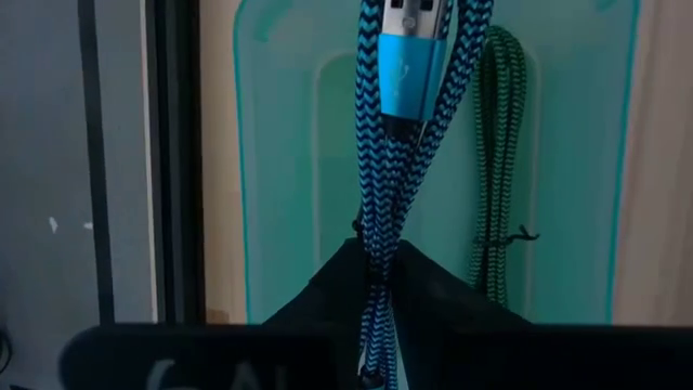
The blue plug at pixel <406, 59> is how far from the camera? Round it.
3in
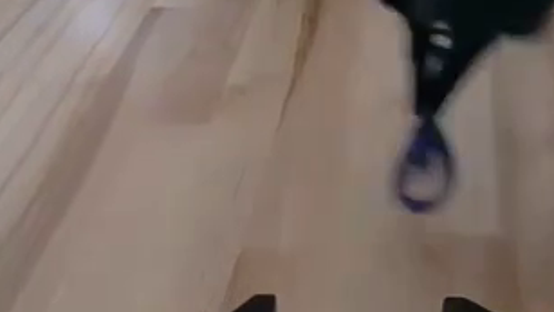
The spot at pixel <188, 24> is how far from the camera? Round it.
19in
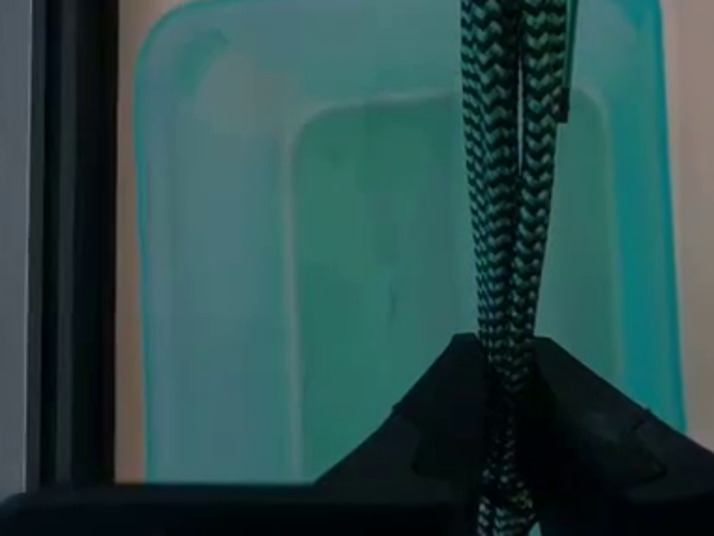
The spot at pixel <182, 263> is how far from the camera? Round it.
9in
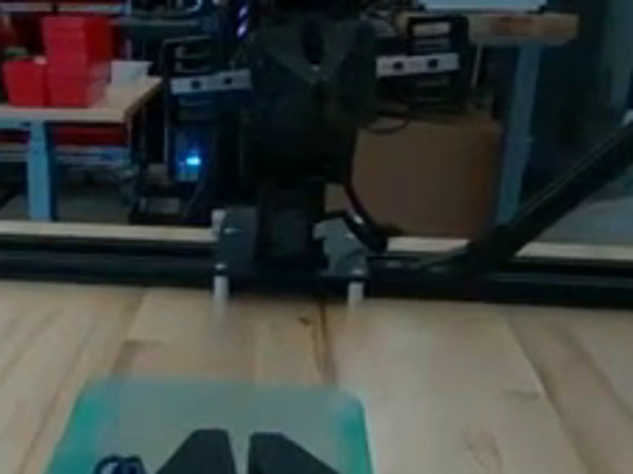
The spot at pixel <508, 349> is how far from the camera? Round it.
26in
